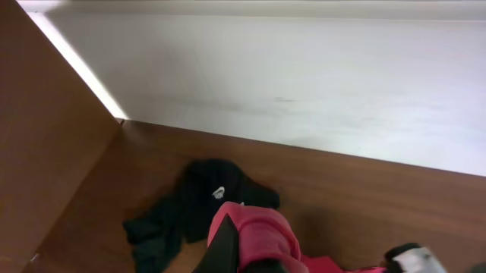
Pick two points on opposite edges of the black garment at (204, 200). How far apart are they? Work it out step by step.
Physical size ≈ 29.7 cm
Opposite edges: (130, 242), (248, 177)
Size in the image = √((248 − 130)² + (242 − 177)²) = 135 px
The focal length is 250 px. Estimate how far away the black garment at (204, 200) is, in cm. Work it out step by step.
Depth = focal length × physical size ÷ size in the image = 250 × 29.7 ÷ 135 = 55.0 cm
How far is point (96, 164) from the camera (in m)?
0.712
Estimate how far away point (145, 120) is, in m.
0.778
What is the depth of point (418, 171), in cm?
57.6
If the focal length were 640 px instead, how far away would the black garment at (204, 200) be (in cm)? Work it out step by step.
Depth = focal length × physical size ÷ size in the image = 640 × 29.7 ÷ 135 = 140.8 cm
